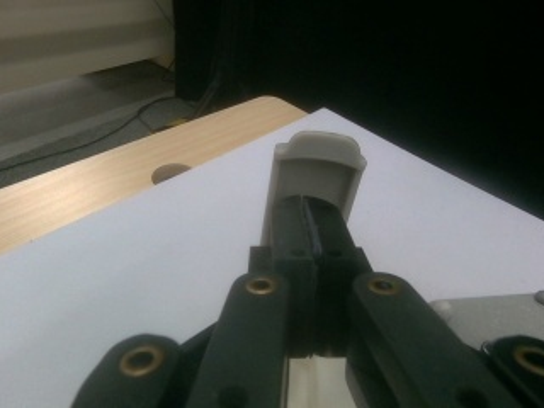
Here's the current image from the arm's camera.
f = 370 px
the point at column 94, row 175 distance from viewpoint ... 39.4cm.
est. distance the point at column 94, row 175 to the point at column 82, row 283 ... 15.9cm.
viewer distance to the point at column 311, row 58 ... 100.5cm.
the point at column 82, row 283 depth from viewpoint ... 27.2cm.
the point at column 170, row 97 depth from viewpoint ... 185.5cm.
